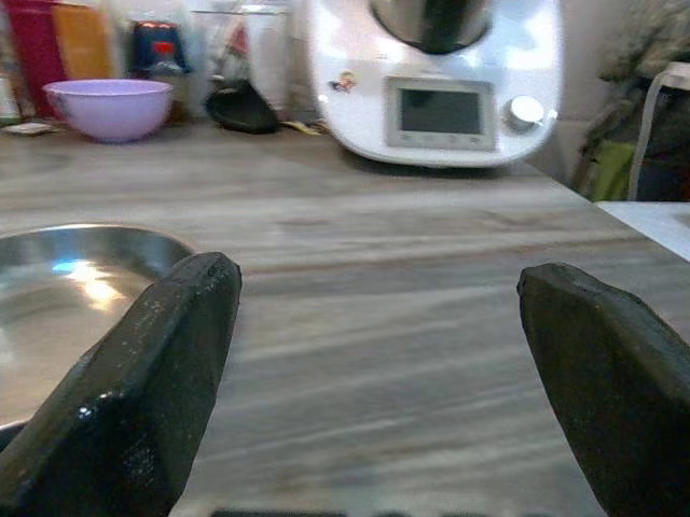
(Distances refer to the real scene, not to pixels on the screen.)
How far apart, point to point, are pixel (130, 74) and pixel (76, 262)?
about 483 millimeters
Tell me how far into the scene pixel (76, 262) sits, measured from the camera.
about 235 millimeters
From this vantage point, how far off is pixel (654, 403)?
about 60 millimeters
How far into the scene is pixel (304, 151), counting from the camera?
about 535 millimeters
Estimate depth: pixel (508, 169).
about 512 millimeters
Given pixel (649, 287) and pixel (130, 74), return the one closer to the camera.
pixel (649, 287)
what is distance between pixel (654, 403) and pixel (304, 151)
about 505 millimeters
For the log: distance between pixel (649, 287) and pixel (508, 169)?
about 258 millimeters
